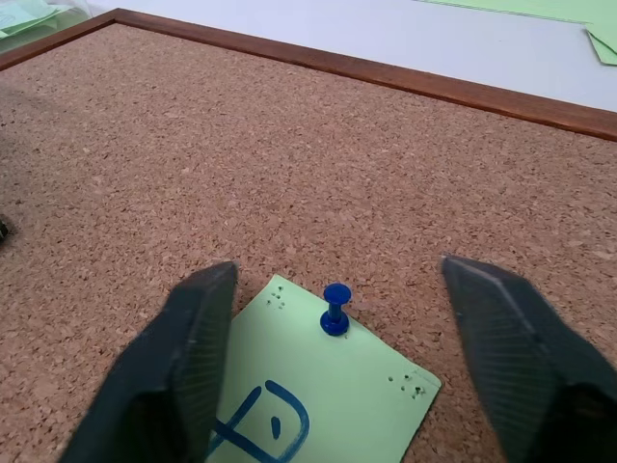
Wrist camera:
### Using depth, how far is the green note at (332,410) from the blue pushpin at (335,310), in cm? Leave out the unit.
2.3

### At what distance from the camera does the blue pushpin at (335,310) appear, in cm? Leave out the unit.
9.5

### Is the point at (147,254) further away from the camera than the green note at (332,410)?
Yes

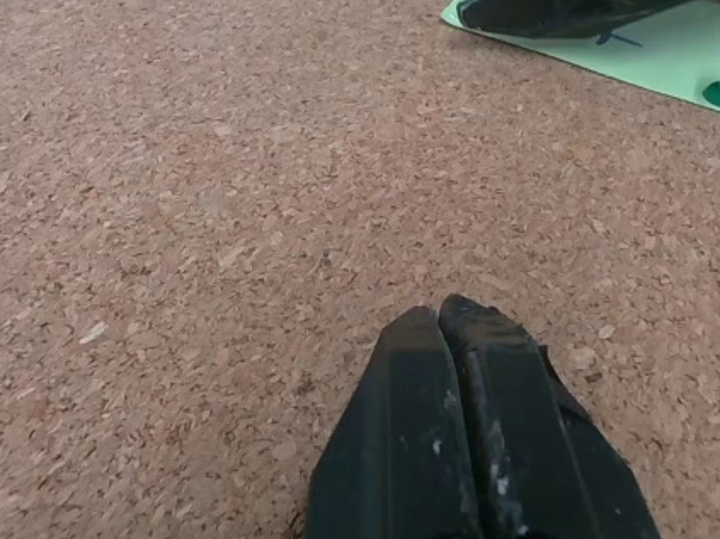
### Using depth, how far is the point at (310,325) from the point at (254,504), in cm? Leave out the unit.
3.0

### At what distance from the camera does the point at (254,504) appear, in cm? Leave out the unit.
9.0

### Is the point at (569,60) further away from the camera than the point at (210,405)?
Yes

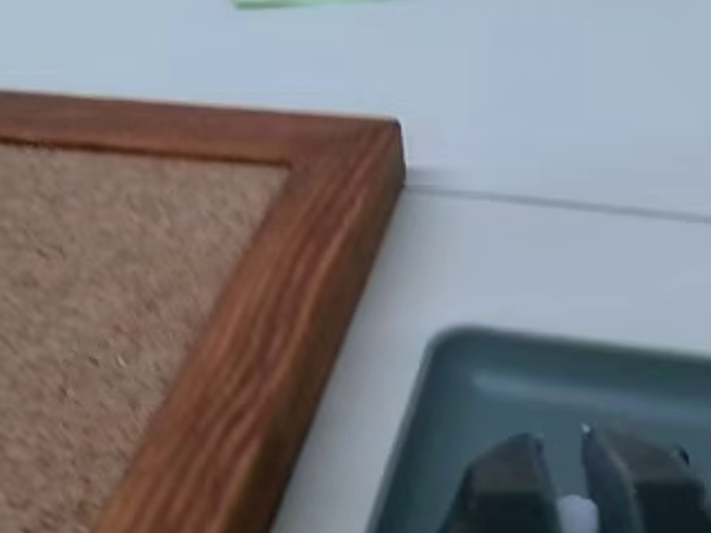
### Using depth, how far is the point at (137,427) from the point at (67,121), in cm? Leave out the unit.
9.4

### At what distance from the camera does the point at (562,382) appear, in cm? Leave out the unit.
15.5

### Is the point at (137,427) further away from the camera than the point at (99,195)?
No

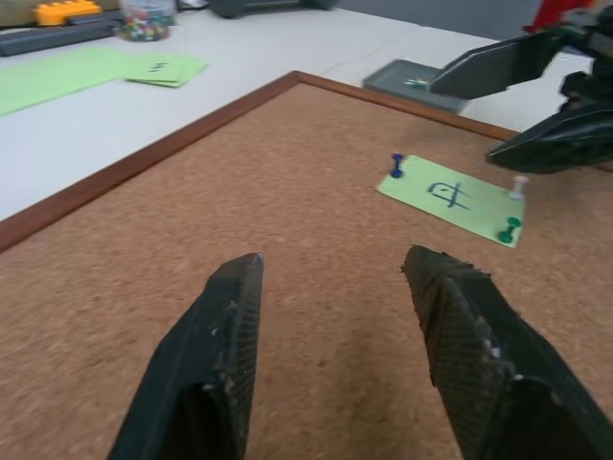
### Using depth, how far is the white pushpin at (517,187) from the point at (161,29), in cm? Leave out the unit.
44.1

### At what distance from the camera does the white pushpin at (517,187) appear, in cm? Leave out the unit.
21.7

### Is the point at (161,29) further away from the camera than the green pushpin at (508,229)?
Yes

